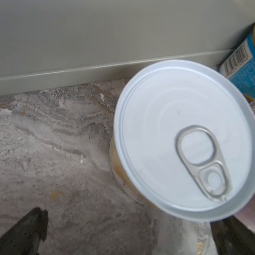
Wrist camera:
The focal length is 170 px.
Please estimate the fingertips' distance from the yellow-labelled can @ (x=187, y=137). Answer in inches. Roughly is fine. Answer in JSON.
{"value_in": 2}
